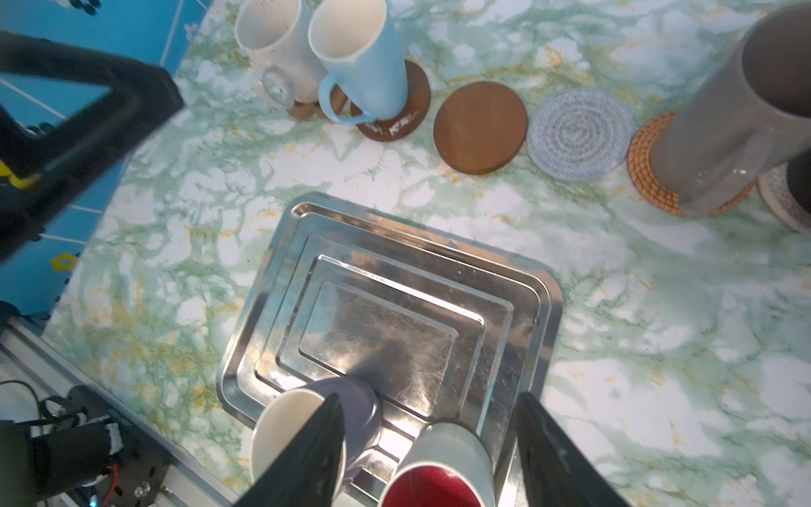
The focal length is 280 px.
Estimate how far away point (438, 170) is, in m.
0.34
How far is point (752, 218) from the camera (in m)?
0.26
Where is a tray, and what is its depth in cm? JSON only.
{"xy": [398, 305], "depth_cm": 31.8}
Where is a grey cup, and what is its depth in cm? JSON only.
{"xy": [741, 127], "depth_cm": 18.5}
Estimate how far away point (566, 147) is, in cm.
30.7
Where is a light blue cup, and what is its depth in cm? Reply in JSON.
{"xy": [353, 36], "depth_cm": 31.3}
